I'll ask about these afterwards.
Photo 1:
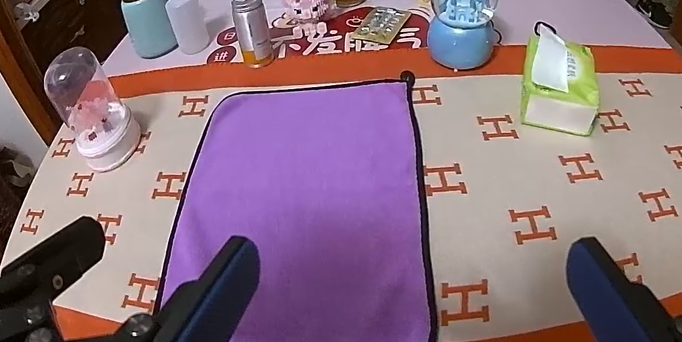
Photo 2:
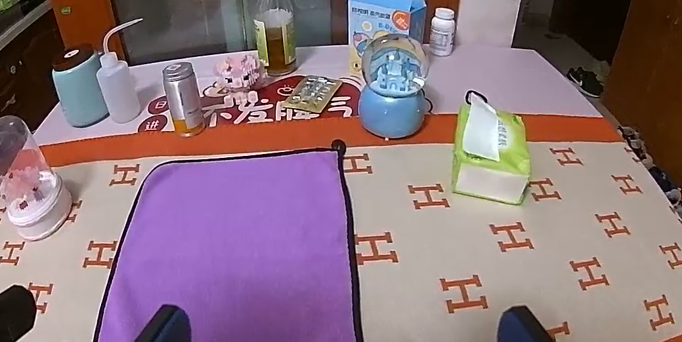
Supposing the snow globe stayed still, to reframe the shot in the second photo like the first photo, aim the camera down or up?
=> Down
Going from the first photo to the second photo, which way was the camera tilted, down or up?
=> Up
